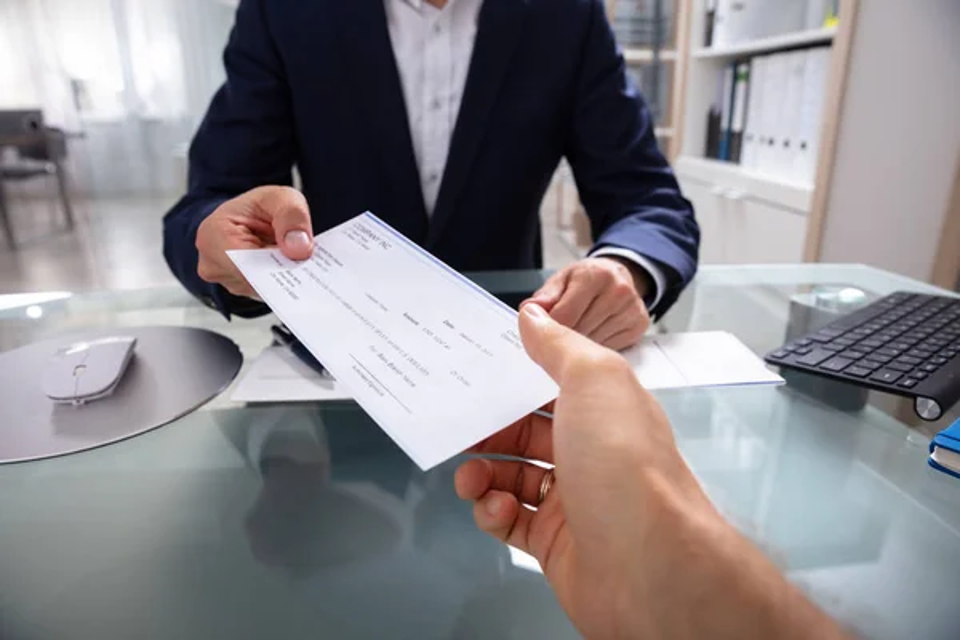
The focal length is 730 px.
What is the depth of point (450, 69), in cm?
106.3
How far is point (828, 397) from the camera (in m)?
0.719
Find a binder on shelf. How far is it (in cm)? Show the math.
Pixel: (812, 112)
Edge pixels: (804, 183), (820, 47)
Apparent span = sqrt((820 - 804)**2 + (183 - 47)**2) = 137 px
Actual span ~ 32.0 cm
Distance = focal length * actual span / apparent span = 730 * 32.0 / 137 = 170.5 cm
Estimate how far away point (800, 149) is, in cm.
176.9
